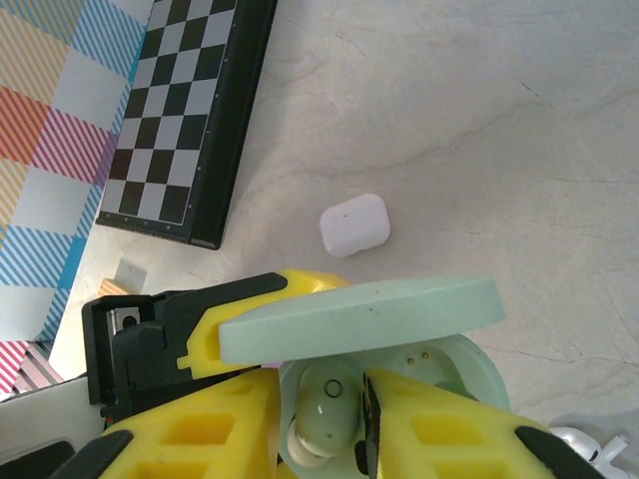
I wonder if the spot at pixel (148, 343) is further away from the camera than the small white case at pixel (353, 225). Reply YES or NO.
NO.
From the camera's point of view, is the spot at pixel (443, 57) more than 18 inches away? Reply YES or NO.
NO.
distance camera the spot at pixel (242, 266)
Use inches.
The camera is 15.8 inches from the spot at pixel (242, 266).
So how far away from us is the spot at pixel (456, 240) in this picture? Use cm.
It's about 29.6 centimeters away.
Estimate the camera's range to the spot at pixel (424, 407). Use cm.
Looks like 7.0 centimeters.
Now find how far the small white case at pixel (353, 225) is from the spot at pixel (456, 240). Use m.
Around 0.080 meters.
